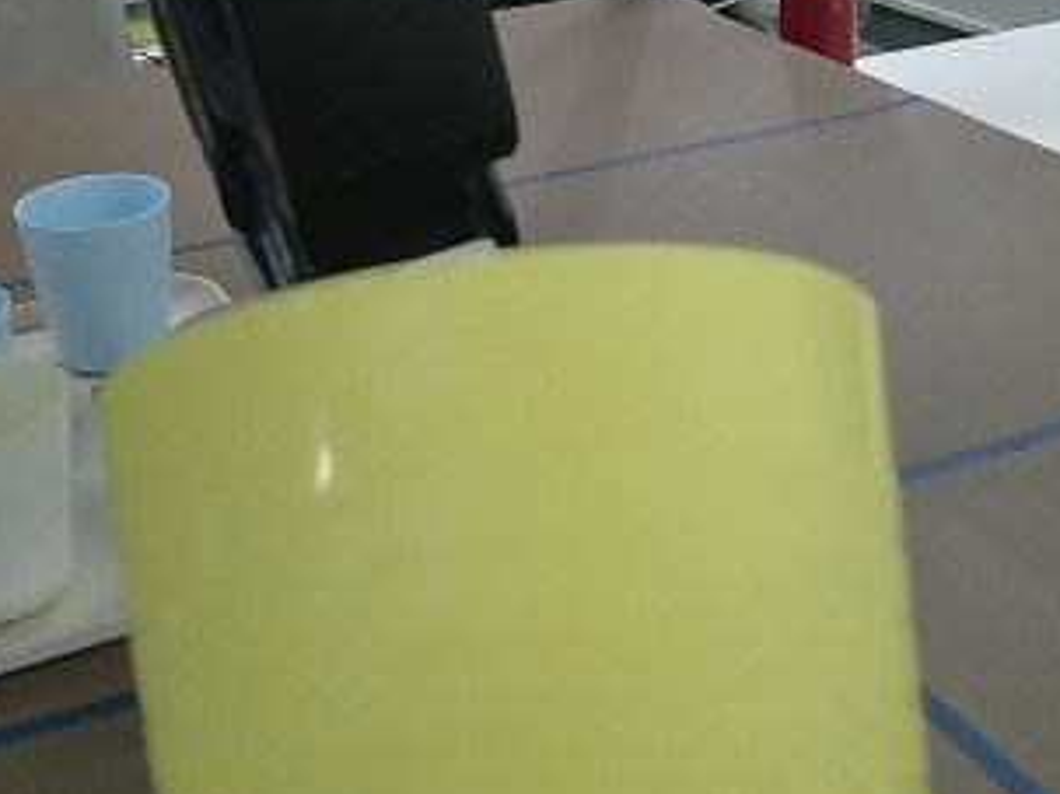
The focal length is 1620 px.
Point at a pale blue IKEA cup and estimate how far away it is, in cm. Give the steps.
Location: (96, 229)
Edges: (92, 176), (92, 372)
Apparent size = 372 - 176 = 196 px
Actual size ~ 10.2 cm
Depth = focal length * actual size / apparent size = 1620 * 10.2 / 196 = 84.3 cm
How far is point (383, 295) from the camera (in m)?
0.134
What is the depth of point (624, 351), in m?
0.133
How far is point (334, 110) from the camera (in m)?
0.228
